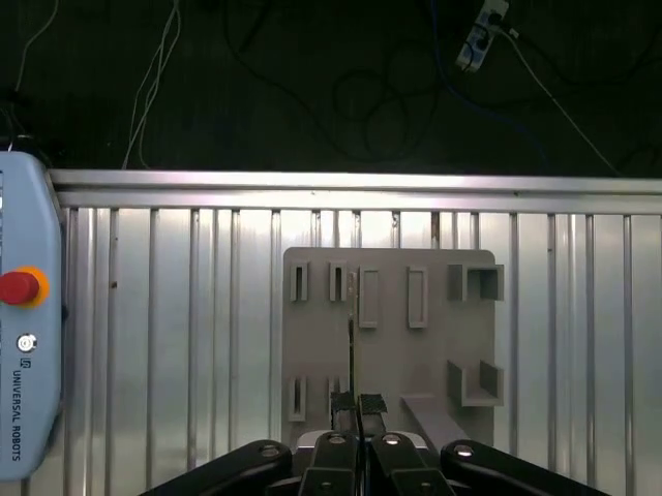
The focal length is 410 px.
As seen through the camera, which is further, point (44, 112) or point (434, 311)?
point (44, 112)

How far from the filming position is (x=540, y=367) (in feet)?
1.343

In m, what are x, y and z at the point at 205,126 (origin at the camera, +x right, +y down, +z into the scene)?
(-0.375, -0.386, 1.235)

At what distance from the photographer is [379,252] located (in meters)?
0.400

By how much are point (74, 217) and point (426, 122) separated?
3.546 ft

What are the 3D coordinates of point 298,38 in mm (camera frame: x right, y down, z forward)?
(-94, -661, 1248)

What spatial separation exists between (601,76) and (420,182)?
1.263 m

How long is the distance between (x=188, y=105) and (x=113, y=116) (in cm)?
23.2

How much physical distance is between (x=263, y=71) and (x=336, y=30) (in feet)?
0.853

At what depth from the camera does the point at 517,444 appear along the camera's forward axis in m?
0.406

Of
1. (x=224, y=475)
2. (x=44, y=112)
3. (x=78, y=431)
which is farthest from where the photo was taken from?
(x=44, y=112)

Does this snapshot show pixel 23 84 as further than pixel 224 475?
Yes

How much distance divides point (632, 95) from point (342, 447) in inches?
63.52

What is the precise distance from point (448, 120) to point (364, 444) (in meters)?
1.282

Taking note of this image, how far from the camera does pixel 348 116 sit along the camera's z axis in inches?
49.14

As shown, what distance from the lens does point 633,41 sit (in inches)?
50.68

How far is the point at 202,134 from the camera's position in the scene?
1234 mm

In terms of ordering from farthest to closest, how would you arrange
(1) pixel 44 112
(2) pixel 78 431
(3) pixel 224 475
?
(1) pixel 44 112 → (2) pixel 78 431 → (3) pixel 224 475

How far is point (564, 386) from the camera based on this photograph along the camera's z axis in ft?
1.343

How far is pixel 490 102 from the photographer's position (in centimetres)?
126.8

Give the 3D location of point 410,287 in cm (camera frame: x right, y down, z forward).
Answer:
(7.7, 3.2, 39.0)

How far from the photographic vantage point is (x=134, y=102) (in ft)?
4.060

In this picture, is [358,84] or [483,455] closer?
[483,455]
